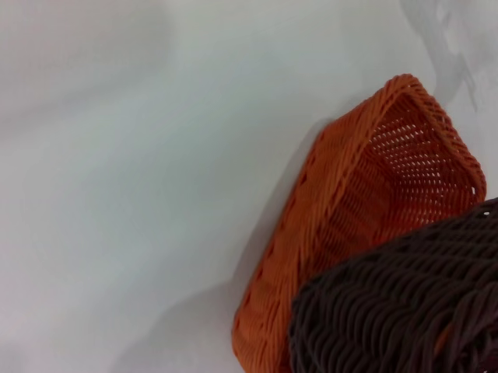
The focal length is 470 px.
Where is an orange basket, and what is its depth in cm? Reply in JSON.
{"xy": [366, 202], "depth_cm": 49.0}
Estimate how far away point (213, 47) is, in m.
0.374
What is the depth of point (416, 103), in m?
0.400
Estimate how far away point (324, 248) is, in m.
0.452
